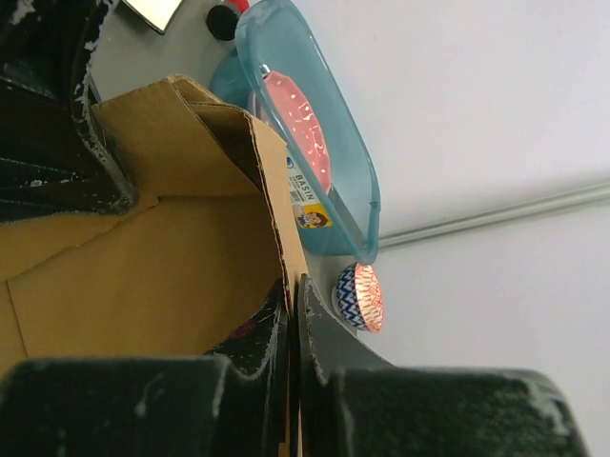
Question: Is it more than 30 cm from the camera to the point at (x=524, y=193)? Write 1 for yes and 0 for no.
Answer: 1

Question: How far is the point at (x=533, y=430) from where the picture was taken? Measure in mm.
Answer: 30 mm

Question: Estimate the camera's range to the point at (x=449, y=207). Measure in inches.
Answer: 30.0 in

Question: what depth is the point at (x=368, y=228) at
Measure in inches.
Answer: 24.5 in

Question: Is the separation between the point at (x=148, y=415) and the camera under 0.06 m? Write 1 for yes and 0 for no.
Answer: 1

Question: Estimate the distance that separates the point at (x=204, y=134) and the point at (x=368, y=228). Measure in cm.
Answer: 51.7 cm

